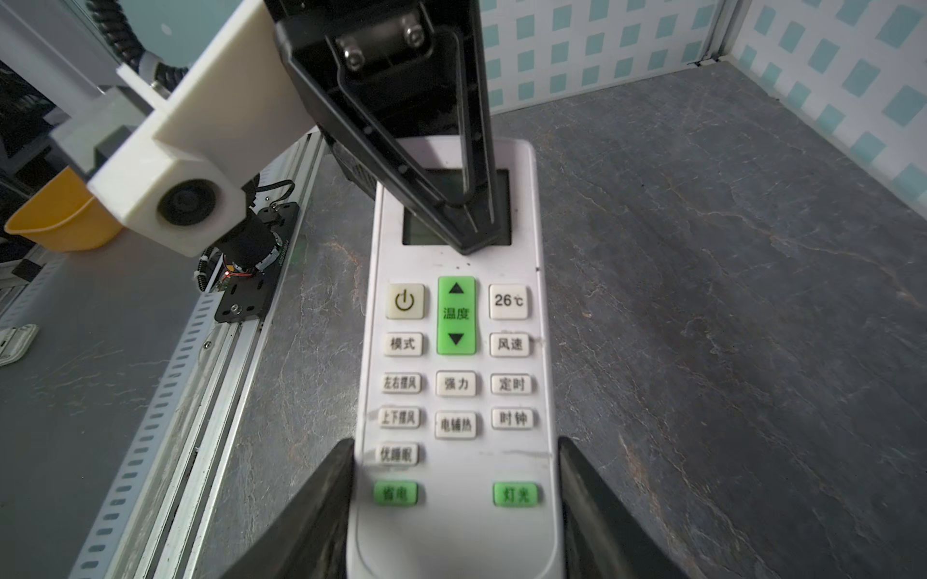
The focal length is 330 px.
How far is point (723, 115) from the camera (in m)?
0.451
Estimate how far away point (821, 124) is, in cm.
43.3
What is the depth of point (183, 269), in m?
0.499
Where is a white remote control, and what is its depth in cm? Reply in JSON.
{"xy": [455, 501], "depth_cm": 7.7}
